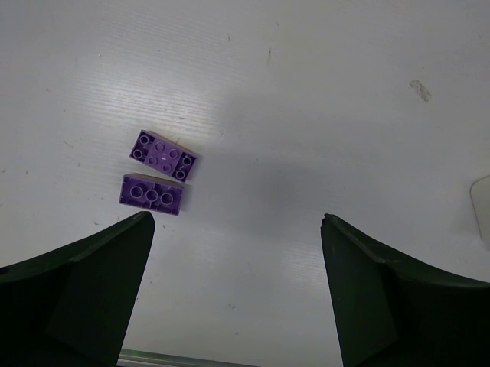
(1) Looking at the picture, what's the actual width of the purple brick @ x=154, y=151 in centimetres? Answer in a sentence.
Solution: I'd put it at 3.2 cm.
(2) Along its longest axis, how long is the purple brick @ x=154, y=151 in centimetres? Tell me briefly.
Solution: 6.3 cm end to end.
